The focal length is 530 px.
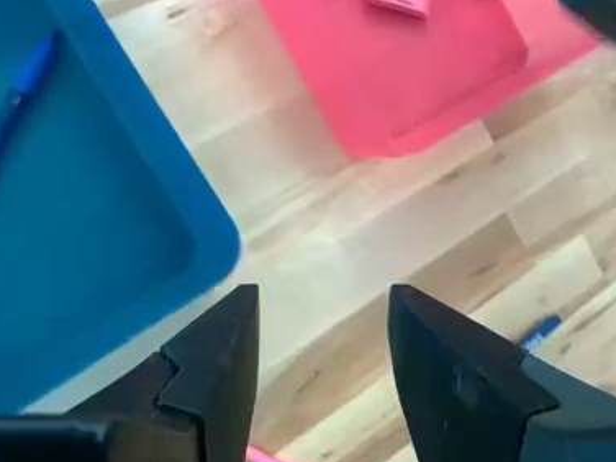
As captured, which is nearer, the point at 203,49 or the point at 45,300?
the point at 45,300

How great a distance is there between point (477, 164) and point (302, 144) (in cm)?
12.6

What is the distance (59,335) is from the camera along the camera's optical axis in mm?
279

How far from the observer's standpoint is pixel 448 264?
1.166 feet

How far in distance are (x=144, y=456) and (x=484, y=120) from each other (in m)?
0.370

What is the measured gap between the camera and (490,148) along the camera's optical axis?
0.372 meters

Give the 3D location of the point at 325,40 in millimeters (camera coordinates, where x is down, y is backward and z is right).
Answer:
(-123, -340, 11)

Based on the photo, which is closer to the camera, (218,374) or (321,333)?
(218,374)

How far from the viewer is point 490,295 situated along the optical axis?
36.3 cm

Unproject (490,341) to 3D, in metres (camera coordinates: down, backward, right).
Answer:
(0.017, -0.081, 0.027)

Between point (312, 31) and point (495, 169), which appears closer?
point (312, 31)

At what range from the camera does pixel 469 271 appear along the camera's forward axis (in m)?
0.360

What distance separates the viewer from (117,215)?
0.292 metres

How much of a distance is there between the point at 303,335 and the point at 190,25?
19.9cm

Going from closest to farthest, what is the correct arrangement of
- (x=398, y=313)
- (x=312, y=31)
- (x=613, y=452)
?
1. (x=613, y=452)
2. (x=398, y=313)
3. (x=312, y=31)

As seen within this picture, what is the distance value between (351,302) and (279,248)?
57 millimetres

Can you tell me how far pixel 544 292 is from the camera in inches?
14.83

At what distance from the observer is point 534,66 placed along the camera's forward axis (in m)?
0.389

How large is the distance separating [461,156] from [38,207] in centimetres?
26.7

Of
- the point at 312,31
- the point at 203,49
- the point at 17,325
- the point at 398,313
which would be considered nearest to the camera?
the point at 398,313

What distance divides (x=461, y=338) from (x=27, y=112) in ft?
0.913

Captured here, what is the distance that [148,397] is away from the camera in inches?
2.43

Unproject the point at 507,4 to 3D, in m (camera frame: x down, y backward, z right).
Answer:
(-0.165, -0.386, 0.144)
